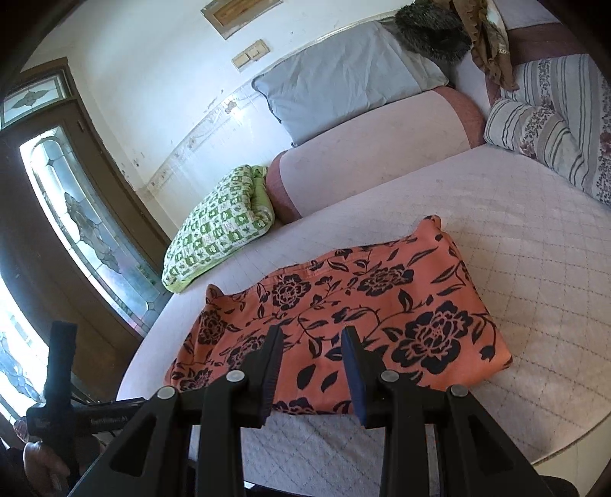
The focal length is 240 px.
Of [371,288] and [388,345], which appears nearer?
[388,345]

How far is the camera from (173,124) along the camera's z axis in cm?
95.7

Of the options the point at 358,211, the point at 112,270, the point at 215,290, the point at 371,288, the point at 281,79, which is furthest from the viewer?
the point at 112,270

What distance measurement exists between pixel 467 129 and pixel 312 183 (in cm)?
56.0

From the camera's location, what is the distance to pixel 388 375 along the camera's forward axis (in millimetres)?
72

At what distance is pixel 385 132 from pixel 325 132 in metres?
0.24

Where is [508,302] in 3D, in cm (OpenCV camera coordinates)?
(21.9, 3.6, 18.7)

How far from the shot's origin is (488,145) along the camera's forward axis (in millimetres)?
485

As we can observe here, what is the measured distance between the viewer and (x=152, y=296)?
116.8 centimetres

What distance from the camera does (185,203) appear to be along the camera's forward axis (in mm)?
1275

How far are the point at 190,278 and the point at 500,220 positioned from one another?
94.9 centimetres

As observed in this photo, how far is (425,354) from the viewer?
17.0 centimetres

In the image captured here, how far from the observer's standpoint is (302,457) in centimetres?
18.6

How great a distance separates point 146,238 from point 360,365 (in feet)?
5.07

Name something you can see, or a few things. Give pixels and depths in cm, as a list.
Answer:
- orange cloth [344,316]: 26.9 cm

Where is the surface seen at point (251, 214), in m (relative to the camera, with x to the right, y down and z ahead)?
(-0.186, -0.179, 0.742)

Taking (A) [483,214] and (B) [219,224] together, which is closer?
(A) [483,214]

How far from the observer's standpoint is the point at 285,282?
0.42 m
